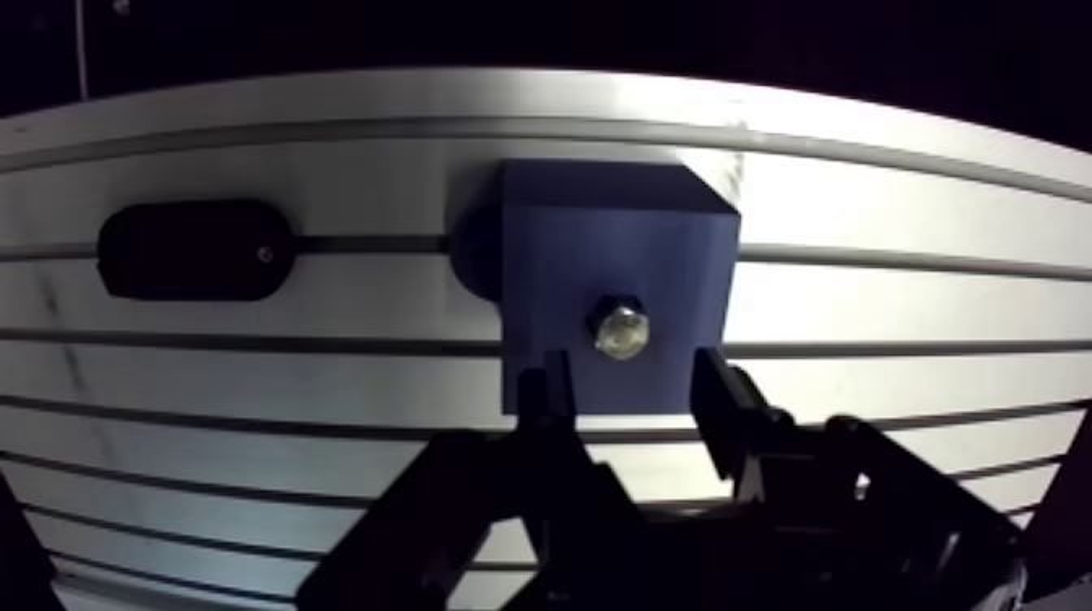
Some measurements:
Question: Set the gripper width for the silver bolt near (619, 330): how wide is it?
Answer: 1.7 centimeters

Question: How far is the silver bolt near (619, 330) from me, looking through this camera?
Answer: 18.9 centimeters

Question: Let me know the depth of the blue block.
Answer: 18.5 centimeters

